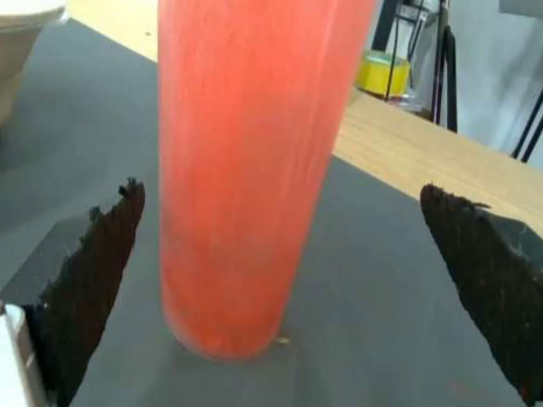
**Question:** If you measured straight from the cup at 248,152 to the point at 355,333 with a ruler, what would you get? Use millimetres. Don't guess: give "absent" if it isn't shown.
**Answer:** approx. 121 millimetres

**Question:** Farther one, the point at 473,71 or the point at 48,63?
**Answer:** the point at 473,71

